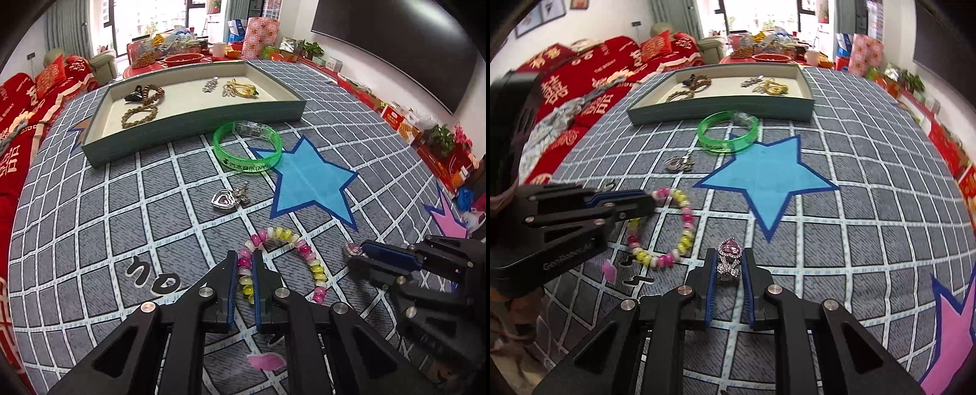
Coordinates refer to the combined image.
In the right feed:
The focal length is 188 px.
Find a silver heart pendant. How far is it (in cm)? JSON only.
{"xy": [675, 164], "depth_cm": 19.3}
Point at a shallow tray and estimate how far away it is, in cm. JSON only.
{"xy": [664, 112], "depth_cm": 24.5}
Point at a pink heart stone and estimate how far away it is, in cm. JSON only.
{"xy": [729, 246], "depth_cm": 12.7}
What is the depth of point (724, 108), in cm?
22.6
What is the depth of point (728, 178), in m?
0.176
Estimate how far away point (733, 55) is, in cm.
91.5
